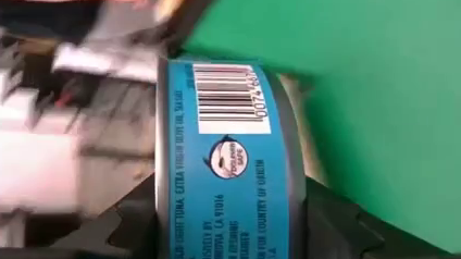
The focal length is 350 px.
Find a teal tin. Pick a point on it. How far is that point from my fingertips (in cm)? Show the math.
Where the fingertips would meet: at (229, 176), depth: about 11.0 cm
Teal tin: at (228, 171), depth: about 7.8 cm
Forward = object depth - fingertip depth = 7.8 - 11.0 = -3.2 cm
Right of the fingertips: about -0.3 cm
Down from the fingertips: about -0.7 cm
Total distance = sqrt(forward^2 + right^2 + down^2) = sqrt((-3.2)^2 + (-0.3)^2 + (-0.7)^2) = 3.3 cm
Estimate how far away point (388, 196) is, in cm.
26.0
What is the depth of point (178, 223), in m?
0.074
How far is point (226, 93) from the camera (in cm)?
8.9
